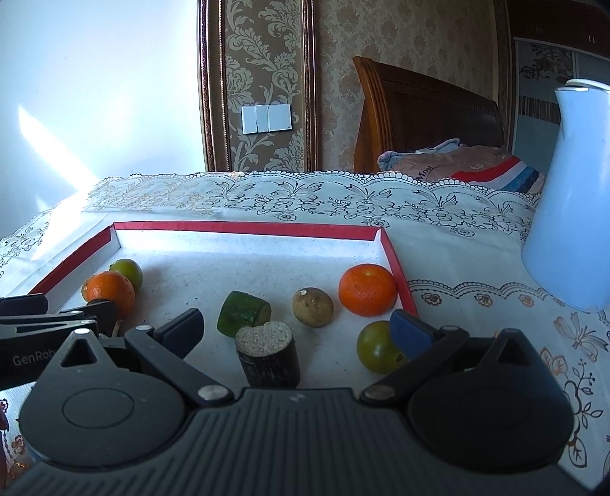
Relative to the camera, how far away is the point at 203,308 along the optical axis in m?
0.22

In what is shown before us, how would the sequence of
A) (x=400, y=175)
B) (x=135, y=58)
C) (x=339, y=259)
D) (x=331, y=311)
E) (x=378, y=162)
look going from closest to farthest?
(x=331, y=311) < (x=339, y=259) < (x=400, y=175) < (x=135, y=58) < (x=378, y=162)

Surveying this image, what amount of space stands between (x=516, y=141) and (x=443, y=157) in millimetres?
2595

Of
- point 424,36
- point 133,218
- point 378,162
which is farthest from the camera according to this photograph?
point 424,36

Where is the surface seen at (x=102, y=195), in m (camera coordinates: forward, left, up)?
(0.522, 0.430, 0.102)

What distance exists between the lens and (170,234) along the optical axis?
11.56 inches

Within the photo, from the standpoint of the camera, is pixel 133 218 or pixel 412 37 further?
pixel 412 37

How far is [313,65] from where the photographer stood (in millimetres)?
854

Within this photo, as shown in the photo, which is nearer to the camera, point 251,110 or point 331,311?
point 331,311

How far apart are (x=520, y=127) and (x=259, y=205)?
3.55m

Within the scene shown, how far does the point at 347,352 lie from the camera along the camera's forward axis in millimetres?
178

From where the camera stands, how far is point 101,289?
0.18m

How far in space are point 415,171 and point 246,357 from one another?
945mm

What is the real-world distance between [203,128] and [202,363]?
73.7 centimetres

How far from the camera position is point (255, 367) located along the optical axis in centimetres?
13.9

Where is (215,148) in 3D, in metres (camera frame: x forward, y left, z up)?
(0.795, 0.239, 0.277)

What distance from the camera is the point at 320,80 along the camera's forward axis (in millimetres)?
927

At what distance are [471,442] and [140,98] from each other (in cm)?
91.6

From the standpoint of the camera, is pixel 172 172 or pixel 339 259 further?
pixel 172 172

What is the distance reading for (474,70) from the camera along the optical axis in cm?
151.8

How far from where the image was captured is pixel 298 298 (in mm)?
195

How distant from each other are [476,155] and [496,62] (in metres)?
1.49

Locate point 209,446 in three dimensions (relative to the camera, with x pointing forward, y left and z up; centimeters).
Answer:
(3.9, 1.5, -3.6)
